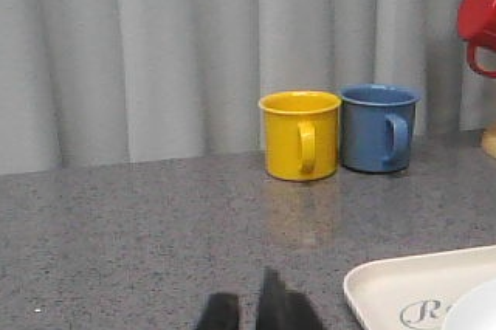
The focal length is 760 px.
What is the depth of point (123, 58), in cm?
73.3
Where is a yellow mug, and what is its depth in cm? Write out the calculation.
Position in the image: (299, 118)
Endpoints: (265, 135), (337, 135)
Size in the image = 337 - 265 = 72 px
Actual size ≈ 6.5 cm
Distance from the camera = focal length * actual size / size in the image = 760 * 6.5 / 72 = 68.6 cm
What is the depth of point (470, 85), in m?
0.812
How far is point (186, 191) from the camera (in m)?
0.684
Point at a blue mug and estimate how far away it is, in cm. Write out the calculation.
Position in the image: (378, 110)
Endpoints: (341, 128), (413, 128)
Size in the image = 413 - 341 = 72 px
Actual size ≈ 6.7 cm
Distance from the camera = focal length * actual size / size in the image = 760 * 6.7 / 72 = 70.7 cm
